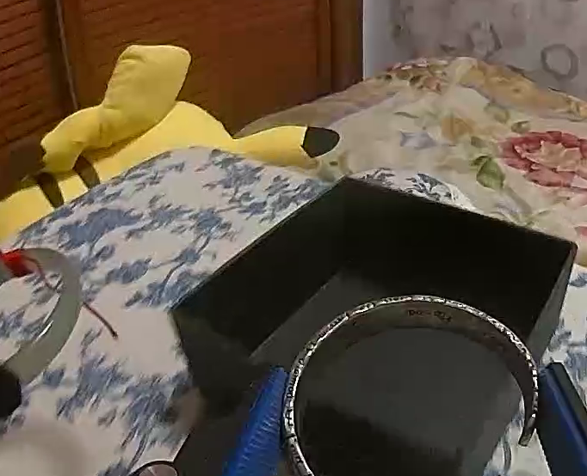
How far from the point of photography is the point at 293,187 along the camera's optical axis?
1.292 feet

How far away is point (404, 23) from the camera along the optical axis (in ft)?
7.157

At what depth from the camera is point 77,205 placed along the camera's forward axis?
0.418 metres

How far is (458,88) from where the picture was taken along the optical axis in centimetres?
125.1

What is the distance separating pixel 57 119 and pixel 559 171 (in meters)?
0.970

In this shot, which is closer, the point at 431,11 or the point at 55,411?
the point at 55,411

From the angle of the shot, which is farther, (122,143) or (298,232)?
(122,143)

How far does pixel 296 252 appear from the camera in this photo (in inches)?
10.36

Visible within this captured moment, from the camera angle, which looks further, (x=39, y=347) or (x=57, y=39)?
(x=57, y=39)

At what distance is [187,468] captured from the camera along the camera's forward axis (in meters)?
0.085

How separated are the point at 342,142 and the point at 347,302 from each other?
0.765 m

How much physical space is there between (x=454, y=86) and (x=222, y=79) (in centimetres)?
58.0

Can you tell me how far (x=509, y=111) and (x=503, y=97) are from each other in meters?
0.063

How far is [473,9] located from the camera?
1933 mm

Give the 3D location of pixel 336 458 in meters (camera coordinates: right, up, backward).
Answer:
(0.013, -0.078, -0.176)

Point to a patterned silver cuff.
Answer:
(415, 417)

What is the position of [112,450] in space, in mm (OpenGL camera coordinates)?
(-87, -95, -220)

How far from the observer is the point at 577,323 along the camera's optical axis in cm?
24.5
